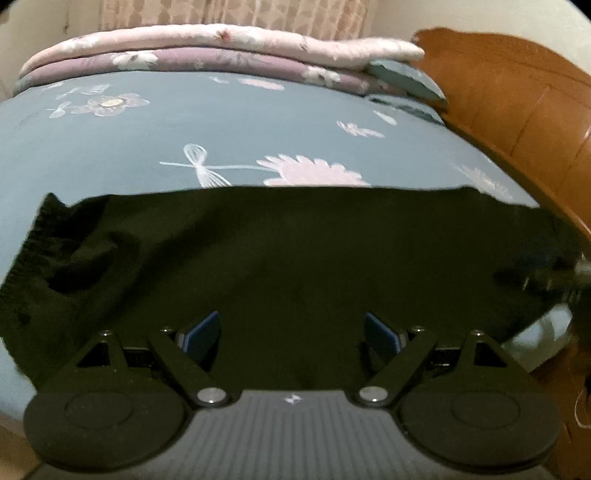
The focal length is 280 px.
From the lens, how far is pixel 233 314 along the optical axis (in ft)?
0.53

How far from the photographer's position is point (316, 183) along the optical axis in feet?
1.05

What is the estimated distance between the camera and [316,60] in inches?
36.49

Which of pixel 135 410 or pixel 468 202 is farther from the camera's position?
pixel 468 202

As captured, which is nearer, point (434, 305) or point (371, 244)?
point (434, 305)

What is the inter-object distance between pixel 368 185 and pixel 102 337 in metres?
0.34

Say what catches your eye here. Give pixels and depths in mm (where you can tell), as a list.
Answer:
- blue-grey floral bedsheet [184,140]: 334 mm
- black knit garment [295,258]: 209 mm
- brown wooden headboard [517,103]

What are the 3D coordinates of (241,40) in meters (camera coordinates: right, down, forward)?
(-0.200, -0.813, 0.831)

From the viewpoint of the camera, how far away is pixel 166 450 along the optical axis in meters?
0.04

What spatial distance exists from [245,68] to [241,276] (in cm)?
100.9

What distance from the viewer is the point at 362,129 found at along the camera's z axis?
0.57 m

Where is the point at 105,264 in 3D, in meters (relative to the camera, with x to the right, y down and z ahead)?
(-0.126, 0.011, 0.153)

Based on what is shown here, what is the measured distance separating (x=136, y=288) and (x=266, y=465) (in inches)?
5.79

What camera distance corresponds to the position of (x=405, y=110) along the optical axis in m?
1.05

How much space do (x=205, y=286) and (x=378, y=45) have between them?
1.23m

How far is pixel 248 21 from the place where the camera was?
1751 mm

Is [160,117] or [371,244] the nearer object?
[371,244]

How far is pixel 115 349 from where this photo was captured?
7.4cm
